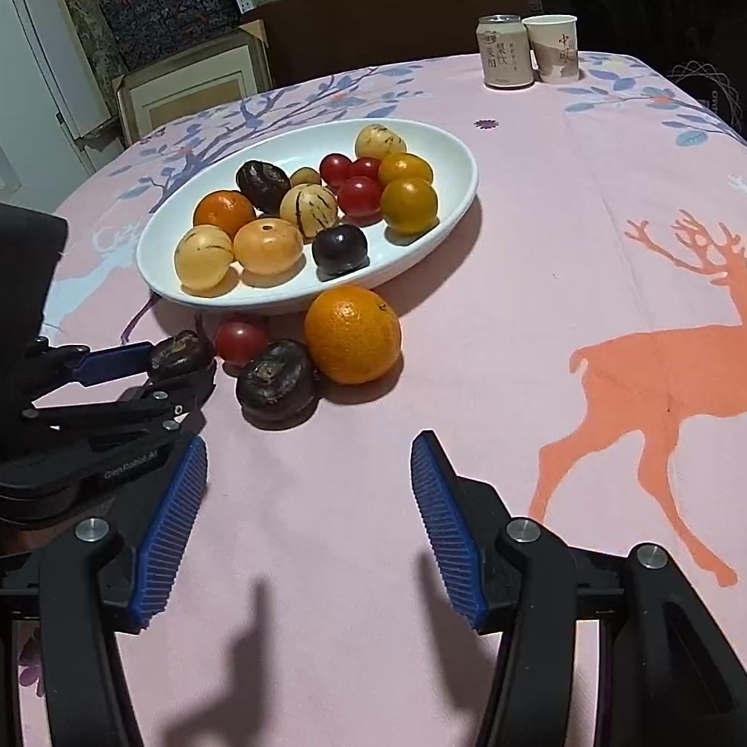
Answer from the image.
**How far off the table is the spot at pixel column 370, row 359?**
2.2 centimetres

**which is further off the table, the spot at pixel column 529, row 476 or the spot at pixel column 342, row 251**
The spot at pixel column 342, row 251

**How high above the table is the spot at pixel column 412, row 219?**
2.3 centimetres

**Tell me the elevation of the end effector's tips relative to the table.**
6.4 centimetres

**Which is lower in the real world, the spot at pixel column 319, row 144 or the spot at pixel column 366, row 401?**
The spot at pixel column 366, row 401

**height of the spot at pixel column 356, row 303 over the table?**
3.8 centimetres

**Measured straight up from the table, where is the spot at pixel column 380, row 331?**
2.8 centimetres

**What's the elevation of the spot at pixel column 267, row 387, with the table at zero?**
1.7 centimetres

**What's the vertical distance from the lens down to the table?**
17.4 centimetres

